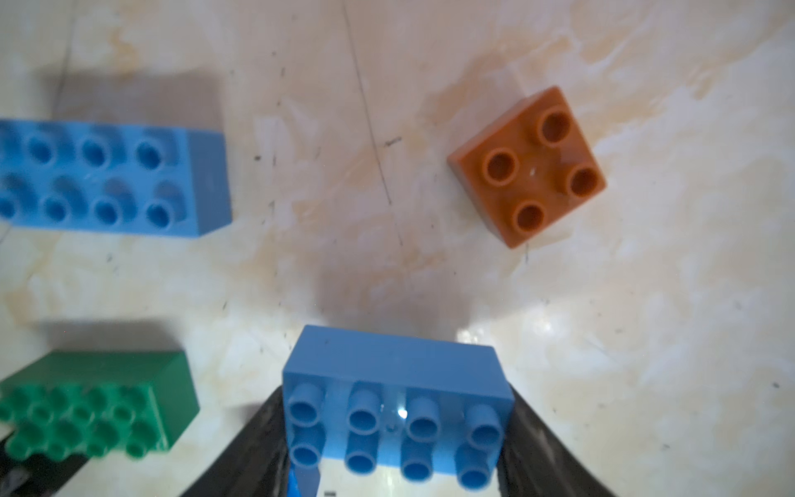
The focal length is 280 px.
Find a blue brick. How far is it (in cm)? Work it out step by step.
Location: (87, 177)
Edge pixels: (112, 231), (118, 126)
Apparent span = √((118 - 112)² + (231 - 126)²) = 105 px
Actual span ≈ 3.0 cm
Depth = focal length · actual span / apparent span = 280 · 3.0 / 105 = 8.0 cm
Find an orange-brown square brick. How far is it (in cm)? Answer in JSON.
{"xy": [526, 168], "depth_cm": 8.1}
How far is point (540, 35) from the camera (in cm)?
8.9
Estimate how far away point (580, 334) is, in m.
0.115
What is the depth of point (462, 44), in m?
0.091
